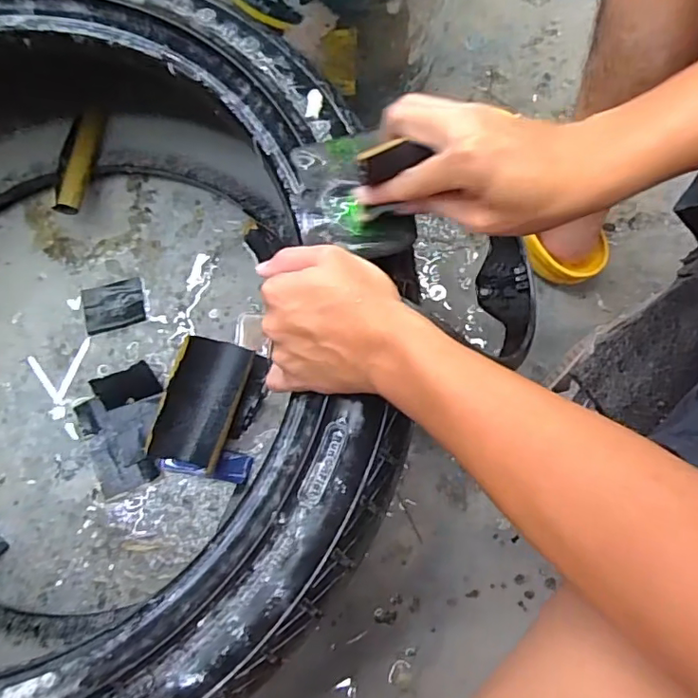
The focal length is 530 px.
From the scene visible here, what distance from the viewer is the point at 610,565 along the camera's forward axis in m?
0.19

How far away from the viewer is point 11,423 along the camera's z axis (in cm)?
61.7

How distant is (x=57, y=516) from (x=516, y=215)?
570 millimetres

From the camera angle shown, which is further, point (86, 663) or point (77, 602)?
point (77, 602)

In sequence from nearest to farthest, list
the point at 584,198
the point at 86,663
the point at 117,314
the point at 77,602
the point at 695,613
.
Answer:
1. the point at 695,613
2. the point at 584,198
3. the point at 86,663
4. the point at 77,602
5. the point at 117,314

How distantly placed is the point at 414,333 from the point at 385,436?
0.10m

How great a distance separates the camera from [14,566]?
0.58 m

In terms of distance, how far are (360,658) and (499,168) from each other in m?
0.50

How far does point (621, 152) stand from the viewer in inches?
11.29

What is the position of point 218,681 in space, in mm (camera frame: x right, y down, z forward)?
(-80, 203, 324)

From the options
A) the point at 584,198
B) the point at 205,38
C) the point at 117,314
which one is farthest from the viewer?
the point at 117,314

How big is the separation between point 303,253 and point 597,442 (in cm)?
20.0

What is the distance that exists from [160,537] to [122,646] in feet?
0.83

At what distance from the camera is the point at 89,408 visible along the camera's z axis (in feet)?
2.01

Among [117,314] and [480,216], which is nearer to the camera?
[480,216]

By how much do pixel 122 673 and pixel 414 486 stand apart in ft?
1.12

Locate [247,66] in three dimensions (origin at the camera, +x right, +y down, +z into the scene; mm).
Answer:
(-82, -229, 430)

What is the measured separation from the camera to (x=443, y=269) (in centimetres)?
64.1

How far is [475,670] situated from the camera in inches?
21.95

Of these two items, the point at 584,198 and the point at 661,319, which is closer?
the point at 584,198

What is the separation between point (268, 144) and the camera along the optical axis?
1.415 feet

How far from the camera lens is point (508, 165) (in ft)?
0.95

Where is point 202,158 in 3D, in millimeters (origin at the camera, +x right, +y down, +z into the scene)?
(-181, -235, 655)
